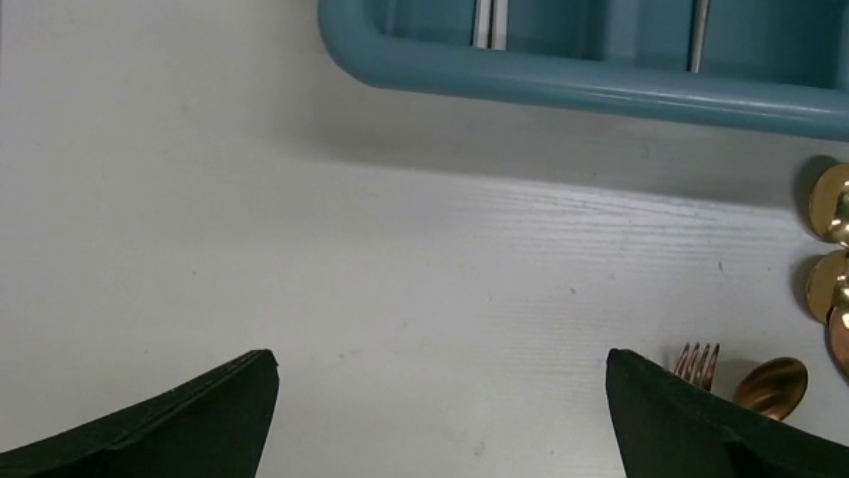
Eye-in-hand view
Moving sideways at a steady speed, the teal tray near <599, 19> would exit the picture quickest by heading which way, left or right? right
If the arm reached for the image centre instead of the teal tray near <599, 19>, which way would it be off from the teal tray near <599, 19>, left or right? left
